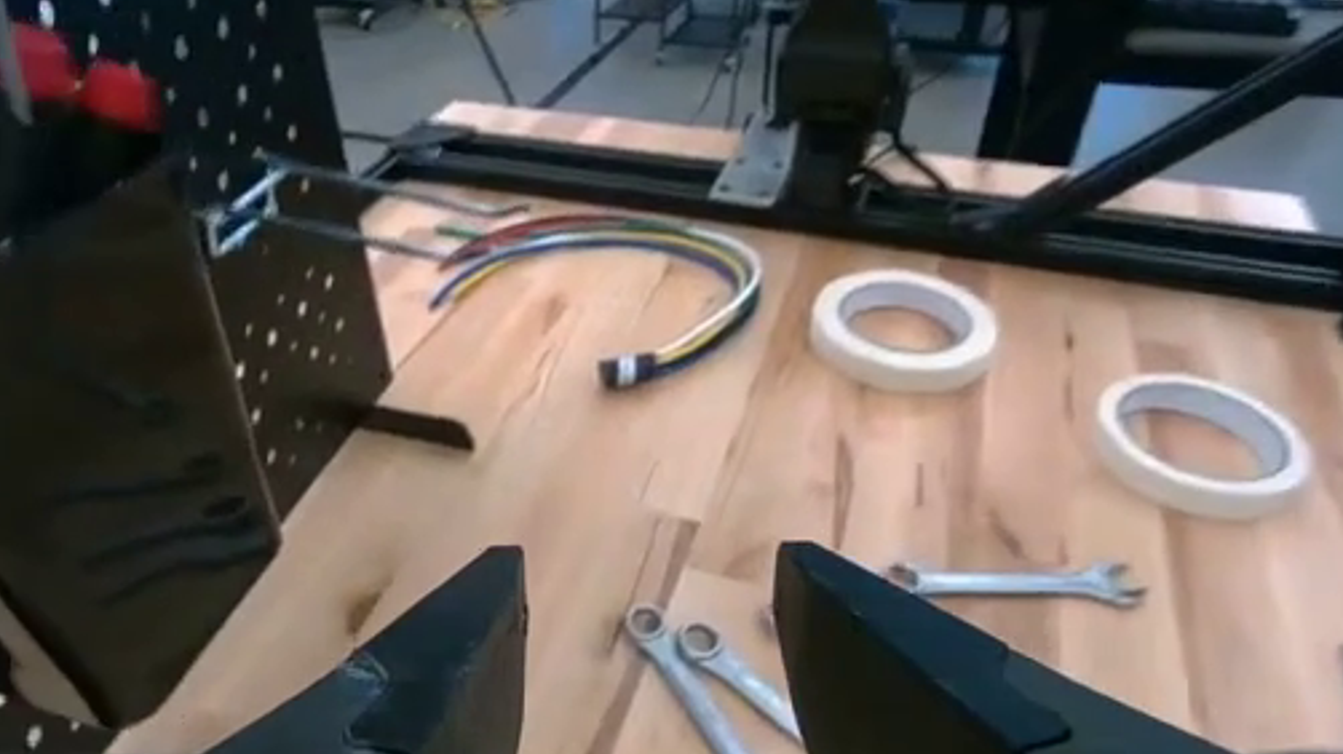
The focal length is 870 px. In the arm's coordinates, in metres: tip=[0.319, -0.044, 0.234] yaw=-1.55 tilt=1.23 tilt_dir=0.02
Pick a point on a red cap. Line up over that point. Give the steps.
Red cap: at (119, 94)
Going straight down, the gripper lands: below the image
Gap right in the image ≈ -0.106 m
Gap up in the image ≈ 0.112 m
Image right, in the arm's axes = (cos(yaw), sin(yaw)) = (cos(-1.55), sin(-1.55)) = (0.021, -1.000)
Image up, in the arm's axes = (-sin(yaw), cos(yaw)) = (1.000, 0.021)
Move = gap right * image right + gap up * image up = -0.106 * (0.021, -1.000) + 0.112 * (1.000, 0.021) = (0.110, 0.108) m
Target = tip + move = (0.319, -0.044) + (0.110, 0.108) = (0.429, 0.064) m
Distance to move = sqrt(0.110^2 + 0.108^2) = 0.154 m
Already lined up (within 0.02 m)? 0.154 >= 0.02, so no
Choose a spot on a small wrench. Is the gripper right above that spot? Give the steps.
Small wrench: at (1092, 581)
Going straight down, the gripper lands: below the image
Gap right in the image ≈ 0.232 m
Gap up in the image ≈ 0.200 m
Image right, in the arm's axes = (cos(yaw), sin(yaw)) = (cos(-1.55), sin(-1.55)) = (0.021, -1.000)
Image up, in the arm's axes = (-sin(yaw), cos(yaw)) = (1.000, 0.021)
Move = gap right * image right + gap up * image up = 0.232 * (0.021, -1.000) + 0.200 * (1.000, 0.021) = (0.205, -0.228) m
Target = tip + move = (0.319, -0.044) + (0.205, -0.228) = (0.524, -0.272) m
Distance to move = sqrt(0.205^2 + (-0.228)^2) = 0.307 m
Lined up (within 0.02 m)? 0.307 >= 0.02, so no
